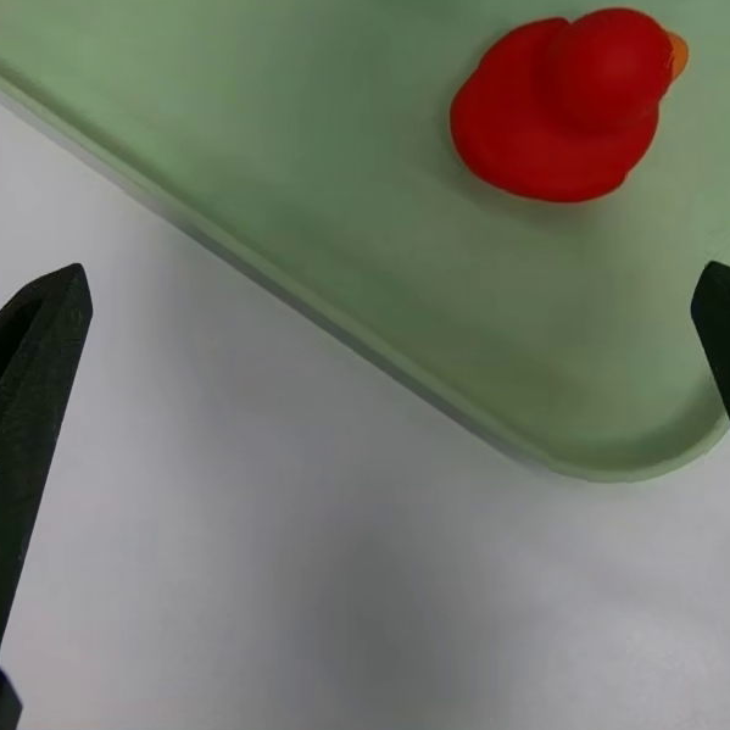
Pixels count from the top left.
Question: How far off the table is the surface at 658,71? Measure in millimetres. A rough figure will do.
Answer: 39

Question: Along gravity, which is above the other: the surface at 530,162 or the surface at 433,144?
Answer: surface at 530,162

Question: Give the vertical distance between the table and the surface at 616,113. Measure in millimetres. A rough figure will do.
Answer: 34

